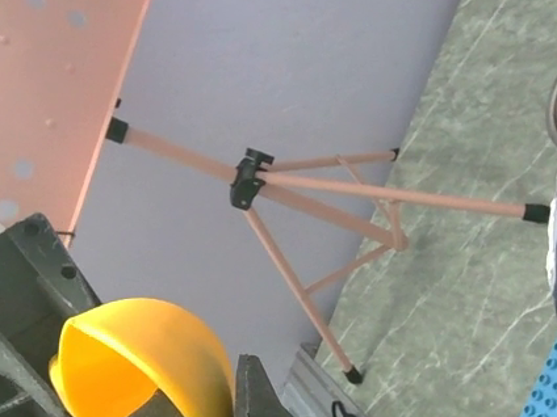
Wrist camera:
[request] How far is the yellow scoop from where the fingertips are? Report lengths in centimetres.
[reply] 4 centimeters
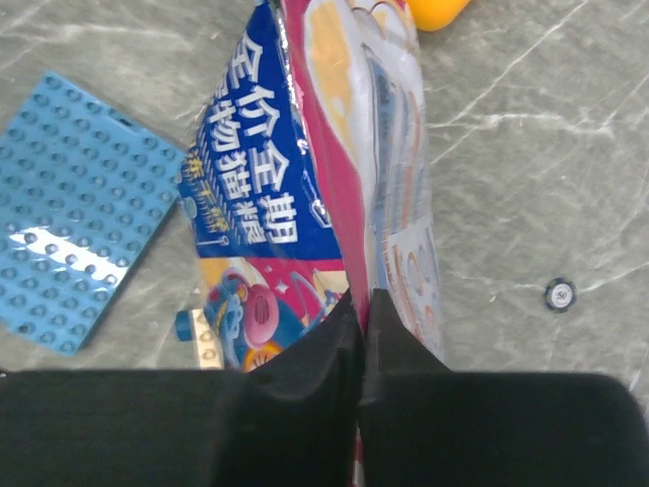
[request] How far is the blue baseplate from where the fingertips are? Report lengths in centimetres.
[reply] 32 centimeters
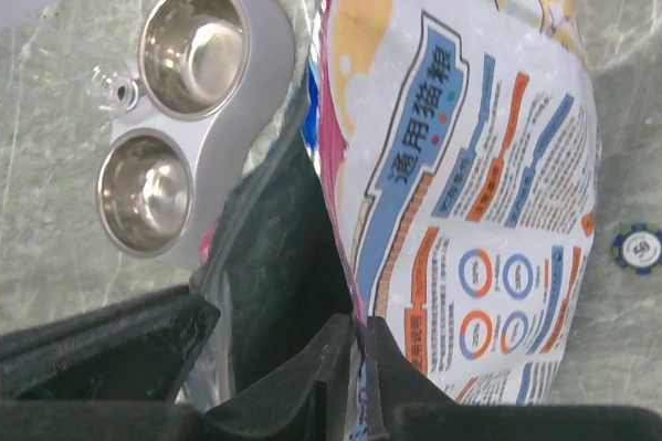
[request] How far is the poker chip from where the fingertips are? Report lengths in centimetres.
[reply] 31 centimeters
